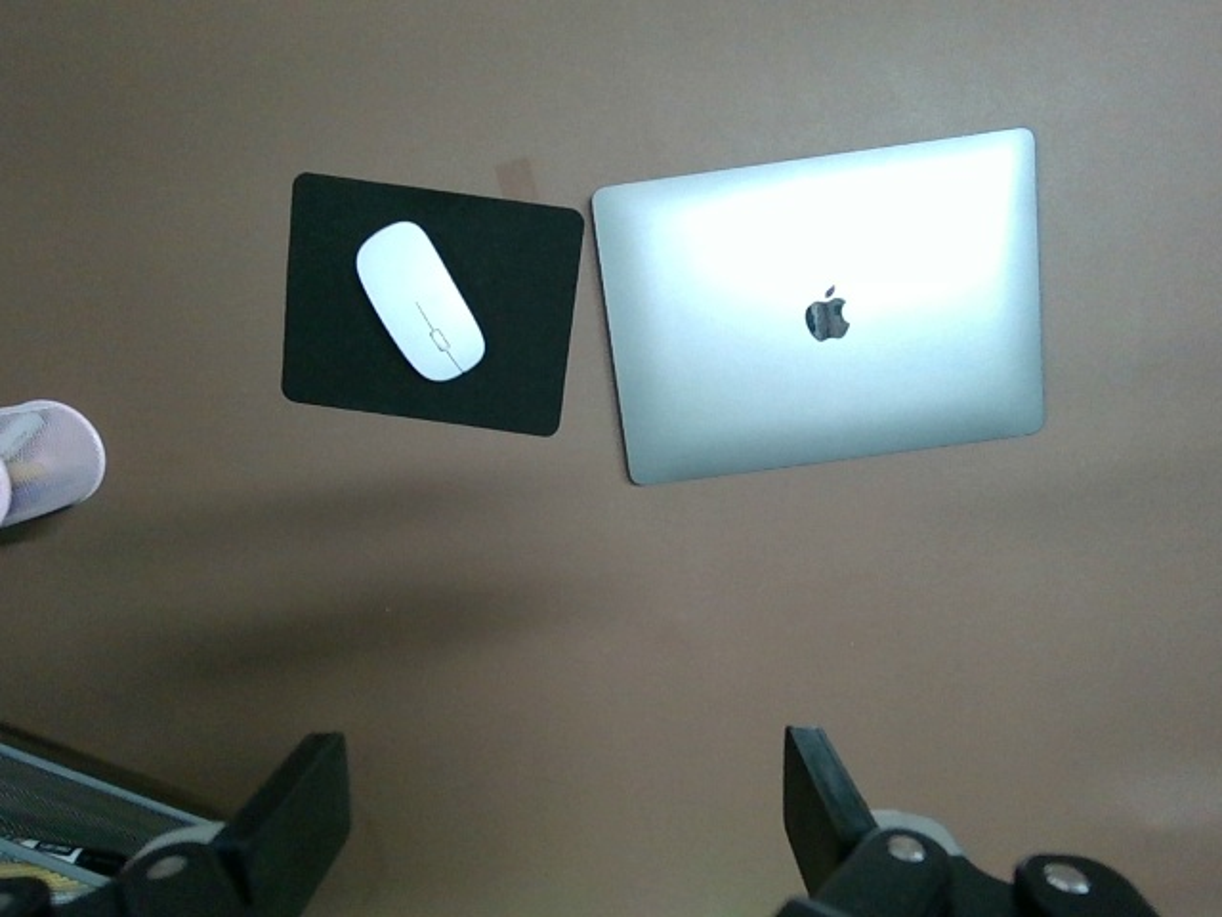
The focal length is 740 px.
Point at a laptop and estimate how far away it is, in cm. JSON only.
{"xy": [829, 306], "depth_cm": 52.0}
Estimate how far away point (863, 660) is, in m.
0.576
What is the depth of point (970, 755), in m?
0.591
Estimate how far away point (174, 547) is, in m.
0.567
